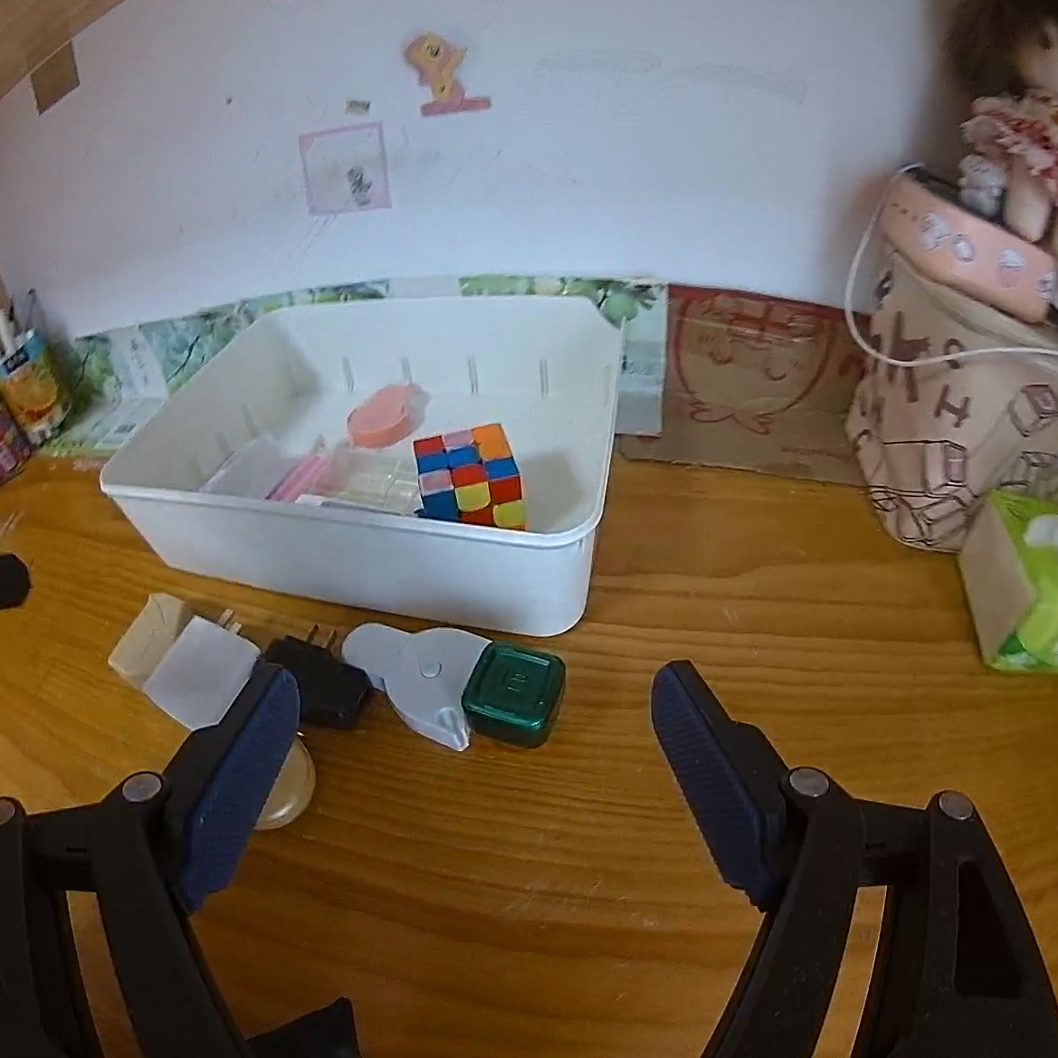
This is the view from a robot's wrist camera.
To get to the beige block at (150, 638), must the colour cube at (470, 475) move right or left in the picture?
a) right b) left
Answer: b
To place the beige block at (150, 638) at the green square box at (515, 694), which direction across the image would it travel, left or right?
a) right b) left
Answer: a
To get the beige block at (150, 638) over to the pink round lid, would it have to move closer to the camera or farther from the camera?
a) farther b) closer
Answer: a
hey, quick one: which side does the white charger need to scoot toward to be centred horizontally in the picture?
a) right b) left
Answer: a
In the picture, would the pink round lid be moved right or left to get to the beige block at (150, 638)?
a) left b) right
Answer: a
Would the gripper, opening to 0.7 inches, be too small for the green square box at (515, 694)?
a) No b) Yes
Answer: b
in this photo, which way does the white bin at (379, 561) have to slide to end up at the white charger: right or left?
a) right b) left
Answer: b
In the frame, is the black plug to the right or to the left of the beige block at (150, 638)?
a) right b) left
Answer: a
